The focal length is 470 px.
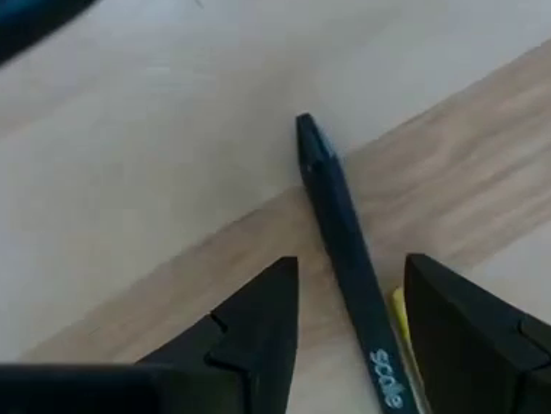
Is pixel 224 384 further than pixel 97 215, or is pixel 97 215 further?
pixel 97 215

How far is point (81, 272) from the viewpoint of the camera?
12.0 centimetres

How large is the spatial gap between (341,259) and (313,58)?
0.167ft

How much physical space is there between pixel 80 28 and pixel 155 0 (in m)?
0.018

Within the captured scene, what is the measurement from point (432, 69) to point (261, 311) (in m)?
0.078

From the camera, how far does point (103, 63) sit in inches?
4.31

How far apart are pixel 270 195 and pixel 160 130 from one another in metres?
0.031

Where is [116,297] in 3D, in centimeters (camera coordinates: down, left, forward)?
(2.3, 4.0, 12.2)

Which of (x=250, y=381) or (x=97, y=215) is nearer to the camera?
(x=250, y=381)

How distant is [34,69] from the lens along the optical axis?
0.109 metres

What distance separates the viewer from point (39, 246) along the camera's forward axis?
4.63 inches

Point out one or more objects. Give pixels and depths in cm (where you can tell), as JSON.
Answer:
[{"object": "thin black pen", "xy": [344, 243], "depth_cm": 12.0}, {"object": "yellow pencil", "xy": [403, 326]}]

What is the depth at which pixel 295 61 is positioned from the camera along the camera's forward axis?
11.3 cm

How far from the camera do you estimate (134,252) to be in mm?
120

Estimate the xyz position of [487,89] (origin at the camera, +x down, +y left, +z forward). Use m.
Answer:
(-0.031, -0.056, 0.119)

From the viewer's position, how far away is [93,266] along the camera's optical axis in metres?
0.120

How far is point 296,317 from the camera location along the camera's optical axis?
0.096 meters
